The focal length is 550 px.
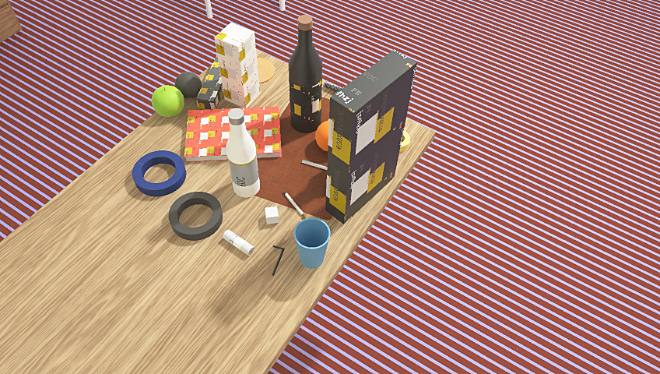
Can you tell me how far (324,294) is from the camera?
1905 millimetres

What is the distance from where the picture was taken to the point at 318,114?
1.311 m

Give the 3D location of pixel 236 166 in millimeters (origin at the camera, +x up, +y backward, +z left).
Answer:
(43, -1132, 192)

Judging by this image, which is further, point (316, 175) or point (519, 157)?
point (519, 157)

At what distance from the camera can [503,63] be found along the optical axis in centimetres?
268.5

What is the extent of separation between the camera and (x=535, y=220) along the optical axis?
6.968 ft

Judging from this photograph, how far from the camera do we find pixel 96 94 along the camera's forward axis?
8.102 feet

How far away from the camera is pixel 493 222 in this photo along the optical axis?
2.111 metres

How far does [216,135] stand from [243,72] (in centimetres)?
16.3

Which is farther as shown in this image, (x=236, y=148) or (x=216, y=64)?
(x=216, y=64)

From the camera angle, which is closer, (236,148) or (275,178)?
(236,148)

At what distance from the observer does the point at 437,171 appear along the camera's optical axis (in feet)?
7.402

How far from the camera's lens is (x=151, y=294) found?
1069mm

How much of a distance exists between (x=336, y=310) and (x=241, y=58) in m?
0.969

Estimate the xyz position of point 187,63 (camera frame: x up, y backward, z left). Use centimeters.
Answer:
(59.0, -261.6, 68.3)

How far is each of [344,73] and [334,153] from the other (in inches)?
64.69

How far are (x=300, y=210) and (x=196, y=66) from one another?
1.646 metres
